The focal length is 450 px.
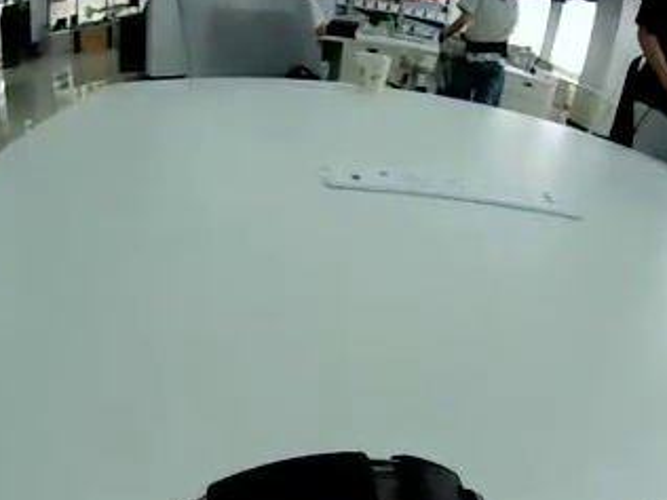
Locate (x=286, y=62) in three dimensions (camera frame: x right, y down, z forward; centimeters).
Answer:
(-13.2, -53.3, 117.3)

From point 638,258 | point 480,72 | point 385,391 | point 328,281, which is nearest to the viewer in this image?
point 385,391

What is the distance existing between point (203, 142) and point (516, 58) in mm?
4778

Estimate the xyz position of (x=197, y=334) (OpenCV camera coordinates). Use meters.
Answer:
(-0.076, 0.045, 0.239)

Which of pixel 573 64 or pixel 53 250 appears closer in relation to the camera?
pixel 53 250

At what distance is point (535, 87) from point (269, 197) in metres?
3.820

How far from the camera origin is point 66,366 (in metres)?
0.206

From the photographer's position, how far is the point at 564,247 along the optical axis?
15.54 inches

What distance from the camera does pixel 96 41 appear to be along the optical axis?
4679mm

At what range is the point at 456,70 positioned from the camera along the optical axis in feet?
9.057

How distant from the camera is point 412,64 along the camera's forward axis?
3049 millimetres

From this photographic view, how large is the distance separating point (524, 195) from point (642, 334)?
0.820 ft

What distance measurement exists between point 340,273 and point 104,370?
0.165 meters

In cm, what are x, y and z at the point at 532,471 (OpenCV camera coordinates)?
(9.7, 10.3, 17.9)

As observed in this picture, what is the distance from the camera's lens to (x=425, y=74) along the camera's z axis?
3.096m

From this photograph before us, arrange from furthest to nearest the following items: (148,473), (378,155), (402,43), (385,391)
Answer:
1. (402,43)
2. (378,155)
3. (385,391)
4. (148,473)

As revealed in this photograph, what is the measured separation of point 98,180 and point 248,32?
812mm

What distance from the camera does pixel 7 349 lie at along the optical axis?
0.690ft

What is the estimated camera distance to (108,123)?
61.0 centimetres

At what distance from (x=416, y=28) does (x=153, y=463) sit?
5.993m

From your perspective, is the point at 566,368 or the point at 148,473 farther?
the point at 566,368

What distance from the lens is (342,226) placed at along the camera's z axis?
362mm
